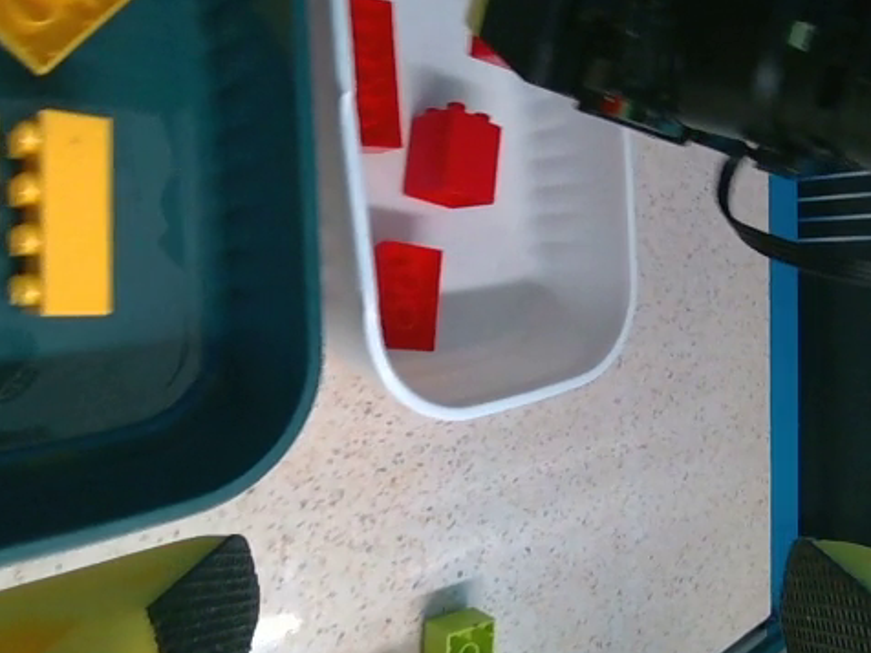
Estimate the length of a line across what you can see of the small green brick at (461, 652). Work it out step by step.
True span ≈ 3.7 cm
Opposite edges: (423, 652), (493, 652)
Apparent span = 493 - 423 = 70 px
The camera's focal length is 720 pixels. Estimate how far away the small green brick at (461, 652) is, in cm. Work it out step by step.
Depth = focal length * true span / apparent span = 720 * 3.7 / 70 = 38.1 cm
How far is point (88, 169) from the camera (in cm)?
22.5
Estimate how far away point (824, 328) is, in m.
0.64
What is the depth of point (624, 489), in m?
0.47
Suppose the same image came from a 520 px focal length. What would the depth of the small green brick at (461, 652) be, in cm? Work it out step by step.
Depth = focal length * true span / apparent span = 520 * 3.7 / 70 = 27.5 cm
